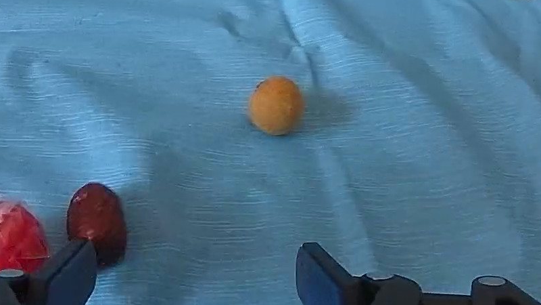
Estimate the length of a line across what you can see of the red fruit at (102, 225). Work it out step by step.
Physical size ≈ 2.0 cm
Edges: (67, 225), (126, 225)
Size in the image = 126 - 67 = 59 px
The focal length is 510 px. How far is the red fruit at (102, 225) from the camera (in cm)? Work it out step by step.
Distance = focal length · physical size / size in the image = 510 · 2.0 / 59 = 17.3 cm
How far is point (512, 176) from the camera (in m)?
0.219
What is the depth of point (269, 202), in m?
0.196
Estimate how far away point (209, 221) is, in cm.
18.6
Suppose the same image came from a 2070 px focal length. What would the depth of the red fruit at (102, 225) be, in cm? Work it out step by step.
Distance = focal length · physical size / size in the image = 2070 · 2.0 / 59 = 70.2 cm
